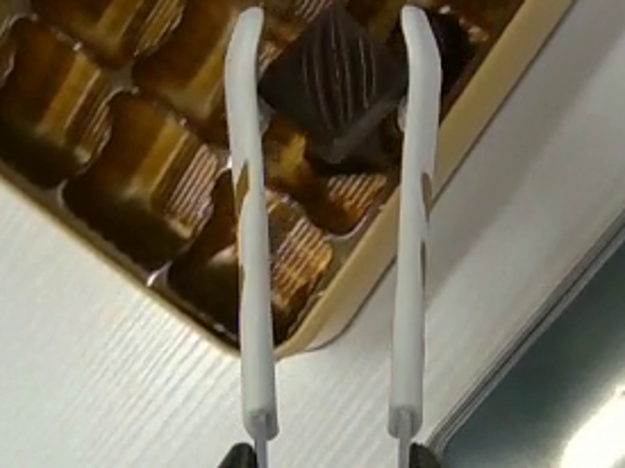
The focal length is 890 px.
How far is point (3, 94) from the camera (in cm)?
28.4
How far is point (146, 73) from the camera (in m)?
0.276
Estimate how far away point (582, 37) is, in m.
0.288
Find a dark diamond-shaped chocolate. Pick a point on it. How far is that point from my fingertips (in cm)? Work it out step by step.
Where the fingertips would meet: at (334, 458), depth ~ 14.9 cm
Dark diamond-shaped chocolate: at (337, 80), depth ~ 19.2 cm
Ahead = object depth - fingertip depth = 19.2 - 14.9 = 4.3 cm
Right of the fingertips ~ 0.0 cm
Down from the fingertips ~ -7.5 cm
Straight-line distance = sqrt(ahead**2 + right**2 + down**2) = sqrt(4.3**2 + 0.0**2 + (-7.5)**2) = 8.6 cm
